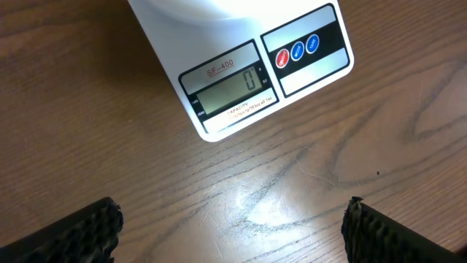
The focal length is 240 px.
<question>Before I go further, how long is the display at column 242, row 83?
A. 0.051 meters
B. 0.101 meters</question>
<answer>A.</answer>
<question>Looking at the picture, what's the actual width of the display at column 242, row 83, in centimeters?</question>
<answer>1.8 centimeters.</answer>
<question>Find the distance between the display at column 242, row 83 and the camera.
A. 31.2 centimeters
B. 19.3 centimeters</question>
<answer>B.</answer>
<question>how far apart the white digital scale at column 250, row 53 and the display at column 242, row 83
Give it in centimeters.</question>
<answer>2.4 centimeters.</answer>
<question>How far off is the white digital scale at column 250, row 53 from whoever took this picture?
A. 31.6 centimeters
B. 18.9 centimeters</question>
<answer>B.</answer>
